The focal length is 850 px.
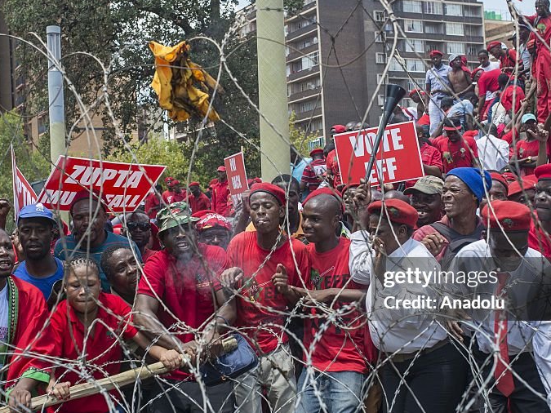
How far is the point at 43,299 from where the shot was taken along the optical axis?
431cm

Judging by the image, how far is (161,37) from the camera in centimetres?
1745

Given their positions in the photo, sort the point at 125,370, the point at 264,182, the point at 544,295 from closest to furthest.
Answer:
the point at 544,295 → the point at 125,370 → the point at 264,182

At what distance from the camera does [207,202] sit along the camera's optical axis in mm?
10899

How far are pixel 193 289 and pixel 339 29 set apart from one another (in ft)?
5.48

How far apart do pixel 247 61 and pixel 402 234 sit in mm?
12829

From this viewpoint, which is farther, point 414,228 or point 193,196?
point 193,196

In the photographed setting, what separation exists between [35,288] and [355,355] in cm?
170

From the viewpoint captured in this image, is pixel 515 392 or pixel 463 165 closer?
pixel 515 392

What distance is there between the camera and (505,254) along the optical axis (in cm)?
387

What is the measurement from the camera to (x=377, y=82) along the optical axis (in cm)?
328

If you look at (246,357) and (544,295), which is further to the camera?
(246,357)

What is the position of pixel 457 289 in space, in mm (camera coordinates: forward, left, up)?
(3801, -813, -370)

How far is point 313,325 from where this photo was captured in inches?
181

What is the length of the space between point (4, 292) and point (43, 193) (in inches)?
27.3

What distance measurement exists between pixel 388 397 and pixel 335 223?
1.01 metres

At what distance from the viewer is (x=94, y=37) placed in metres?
17.8

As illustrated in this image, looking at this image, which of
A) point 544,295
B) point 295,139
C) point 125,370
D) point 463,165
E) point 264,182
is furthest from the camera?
point 295,139

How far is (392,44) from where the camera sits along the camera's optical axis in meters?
3.30

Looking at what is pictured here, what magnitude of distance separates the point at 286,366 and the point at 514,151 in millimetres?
2222

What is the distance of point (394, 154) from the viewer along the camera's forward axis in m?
5.93

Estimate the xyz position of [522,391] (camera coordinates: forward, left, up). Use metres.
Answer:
(4.21, -1.23, -0.92)

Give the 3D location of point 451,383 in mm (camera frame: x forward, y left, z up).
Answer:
(4283, -883, -888)
